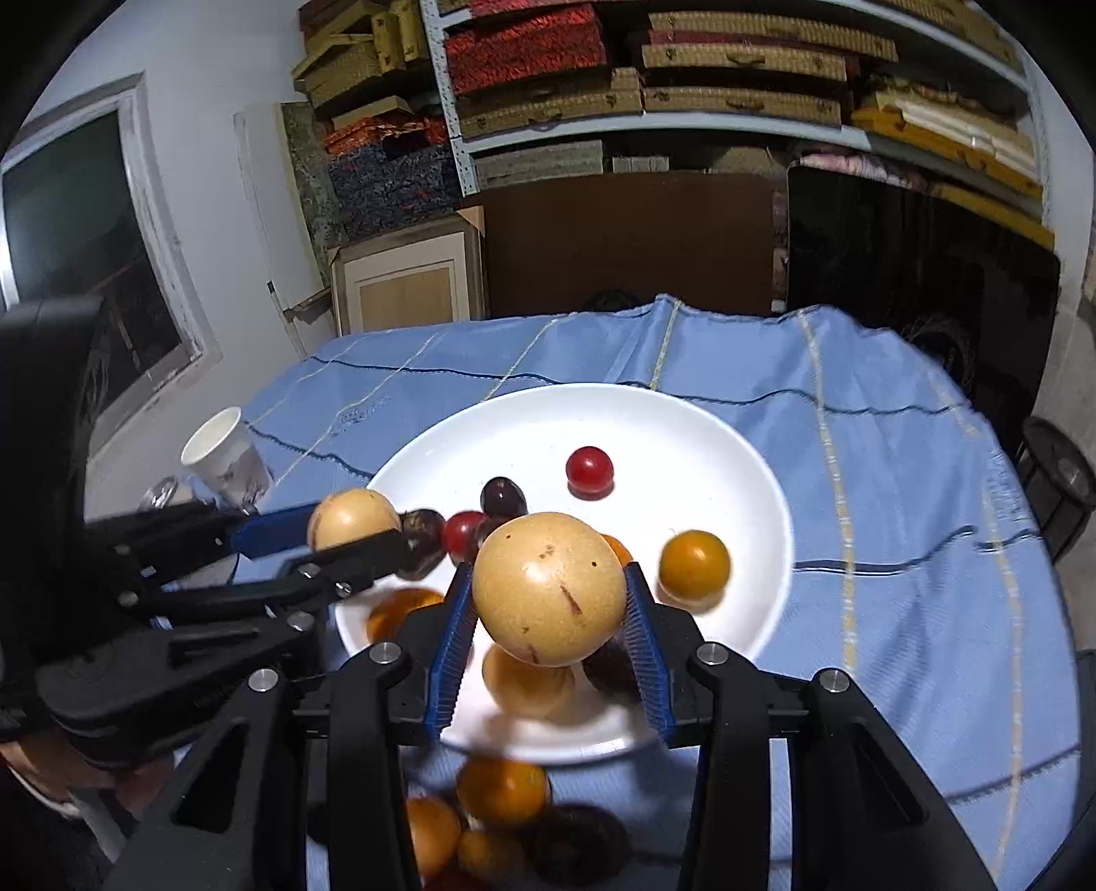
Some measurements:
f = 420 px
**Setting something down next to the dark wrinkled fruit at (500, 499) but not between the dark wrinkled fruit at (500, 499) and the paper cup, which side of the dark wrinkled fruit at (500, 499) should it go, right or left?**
right

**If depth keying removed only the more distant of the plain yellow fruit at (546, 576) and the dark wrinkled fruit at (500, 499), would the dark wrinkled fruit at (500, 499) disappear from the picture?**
yes

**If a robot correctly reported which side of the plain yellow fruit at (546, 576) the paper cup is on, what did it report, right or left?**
left

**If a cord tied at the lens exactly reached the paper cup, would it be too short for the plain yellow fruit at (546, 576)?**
no

